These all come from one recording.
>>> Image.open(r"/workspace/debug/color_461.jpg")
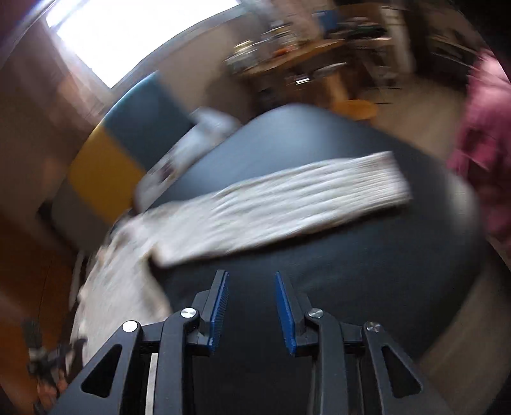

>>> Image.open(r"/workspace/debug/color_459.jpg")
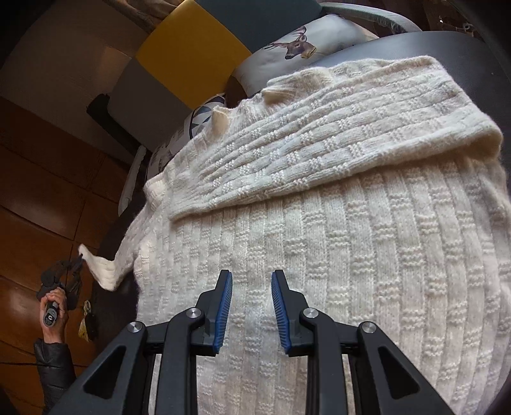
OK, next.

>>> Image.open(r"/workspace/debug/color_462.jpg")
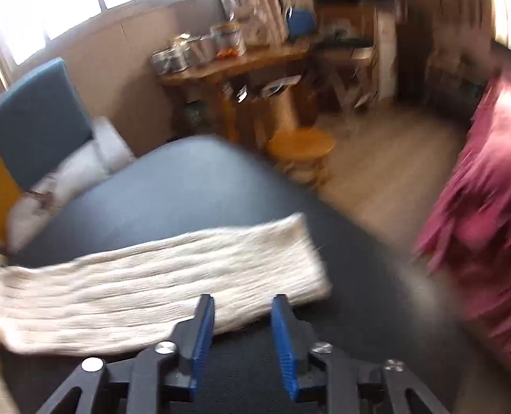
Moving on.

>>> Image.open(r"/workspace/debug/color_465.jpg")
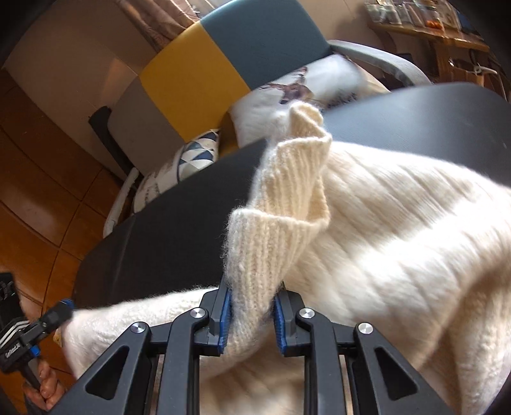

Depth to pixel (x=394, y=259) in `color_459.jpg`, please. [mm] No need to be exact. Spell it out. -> ninety-five millimetres
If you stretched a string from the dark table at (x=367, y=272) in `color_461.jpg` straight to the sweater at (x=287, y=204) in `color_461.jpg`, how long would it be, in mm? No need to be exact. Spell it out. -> one hundred nineteen millimetres
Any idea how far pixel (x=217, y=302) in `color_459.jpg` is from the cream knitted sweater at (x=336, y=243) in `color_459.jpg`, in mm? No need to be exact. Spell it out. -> eighty-six millimetres
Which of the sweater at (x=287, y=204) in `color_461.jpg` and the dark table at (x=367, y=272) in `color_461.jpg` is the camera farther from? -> the sweater
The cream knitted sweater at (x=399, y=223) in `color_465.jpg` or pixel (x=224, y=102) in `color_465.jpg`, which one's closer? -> the cream knitted sweater at (x=399, y=223) in `color_465.jpg`
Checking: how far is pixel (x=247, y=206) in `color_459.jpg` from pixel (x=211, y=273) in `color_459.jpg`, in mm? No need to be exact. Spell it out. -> seventy-five millimetres
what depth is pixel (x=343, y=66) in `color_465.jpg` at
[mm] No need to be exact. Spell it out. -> four hundred one millimetres
